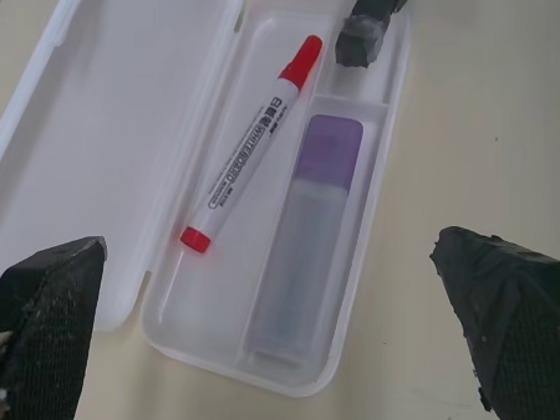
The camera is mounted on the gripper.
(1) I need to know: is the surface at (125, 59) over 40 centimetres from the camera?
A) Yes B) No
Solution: B
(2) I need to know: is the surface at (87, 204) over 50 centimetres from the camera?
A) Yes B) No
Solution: B
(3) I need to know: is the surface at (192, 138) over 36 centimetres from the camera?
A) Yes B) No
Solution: B
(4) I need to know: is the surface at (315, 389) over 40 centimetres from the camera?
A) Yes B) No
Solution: B
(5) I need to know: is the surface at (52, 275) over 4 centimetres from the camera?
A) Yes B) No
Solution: A
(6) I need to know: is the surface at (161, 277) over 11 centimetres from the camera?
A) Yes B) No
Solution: A
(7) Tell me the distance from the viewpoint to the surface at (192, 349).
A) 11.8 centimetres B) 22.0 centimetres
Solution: B
